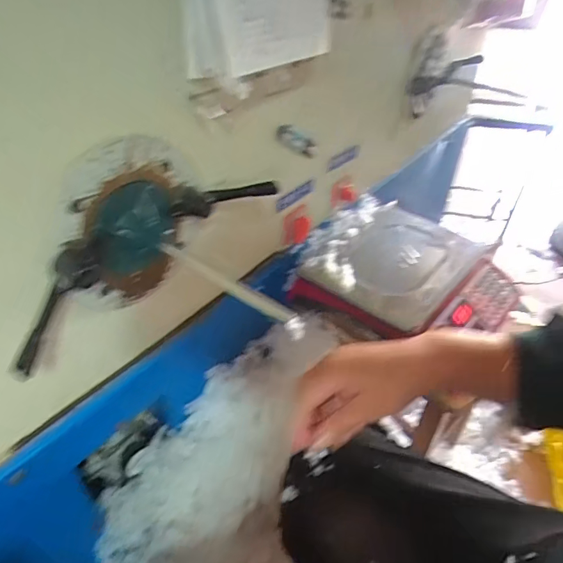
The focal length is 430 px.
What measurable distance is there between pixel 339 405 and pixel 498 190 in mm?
1843

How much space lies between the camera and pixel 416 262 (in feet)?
2.532

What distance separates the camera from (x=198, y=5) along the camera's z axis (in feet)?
1.313

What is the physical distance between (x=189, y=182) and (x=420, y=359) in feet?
1.089

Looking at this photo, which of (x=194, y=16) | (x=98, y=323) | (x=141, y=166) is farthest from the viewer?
(x=98, y=323)

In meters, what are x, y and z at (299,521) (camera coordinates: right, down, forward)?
(0.020, 0.273, 0.494)

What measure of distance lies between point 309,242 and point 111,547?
591 millimetres

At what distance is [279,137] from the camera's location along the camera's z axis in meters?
0.638

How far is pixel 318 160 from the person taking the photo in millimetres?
750

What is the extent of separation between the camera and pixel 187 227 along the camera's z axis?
1.809ft

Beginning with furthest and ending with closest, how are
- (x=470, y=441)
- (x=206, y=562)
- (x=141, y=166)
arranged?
(x=470, y=441), (x=206, y=562), (x=141, y=166)

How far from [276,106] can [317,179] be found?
7.73 inches

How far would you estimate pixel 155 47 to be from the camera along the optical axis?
1.423 ft

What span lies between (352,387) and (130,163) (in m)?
0.306

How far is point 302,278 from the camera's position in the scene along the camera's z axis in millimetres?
753

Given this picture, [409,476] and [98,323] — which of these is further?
[98,323]

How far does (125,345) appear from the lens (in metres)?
0.564

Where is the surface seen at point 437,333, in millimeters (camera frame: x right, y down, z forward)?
(140, 46, 388)

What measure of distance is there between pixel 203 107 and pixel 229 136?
6.5cm

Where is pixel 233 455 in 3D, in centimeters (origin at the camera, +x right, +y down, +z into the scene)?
(-7.5, 27.3, 67.8)

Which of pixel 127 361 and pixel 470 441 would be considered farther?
pixel 470 441

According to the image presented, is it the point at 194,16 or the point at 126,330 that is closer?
the point at 194,16

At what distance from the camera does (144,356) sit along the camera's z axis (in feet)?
1.990
